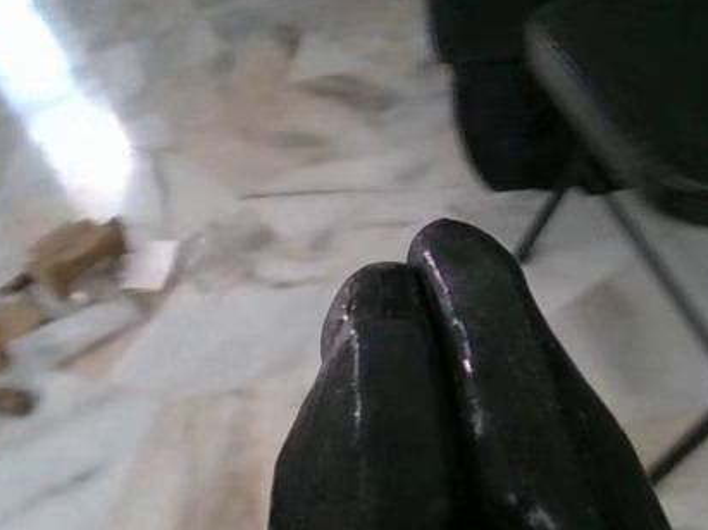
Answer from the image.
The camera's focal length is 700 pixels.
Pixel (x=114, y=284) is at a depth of 4.1 ft.
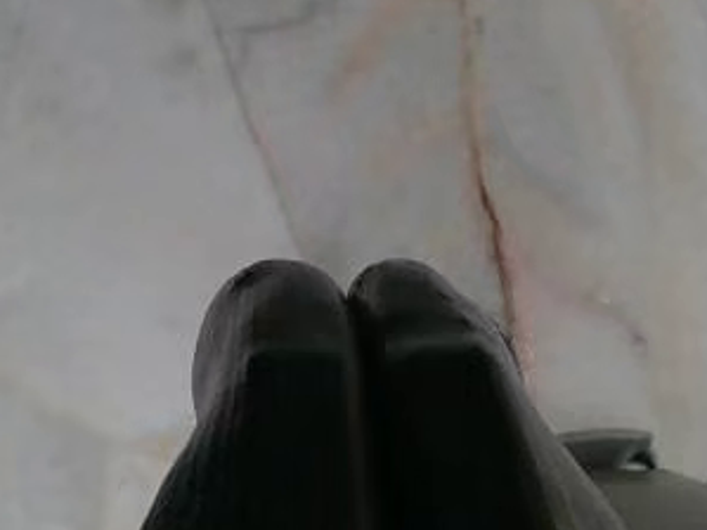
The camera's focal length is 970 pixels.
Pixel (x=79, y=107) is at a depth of 2.2 ft.
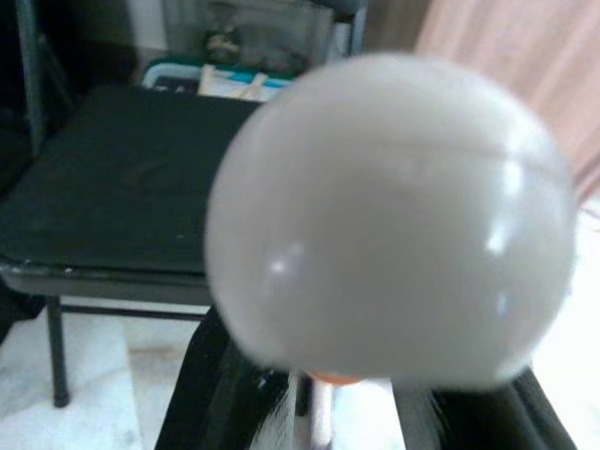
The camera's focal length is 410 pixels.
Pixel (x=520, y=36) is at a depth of 2.5 ft.
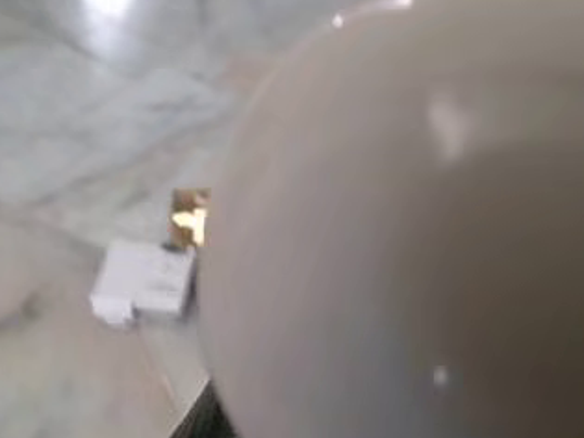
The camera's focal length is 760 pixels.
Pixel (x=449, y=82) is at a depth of 0.2 ft.
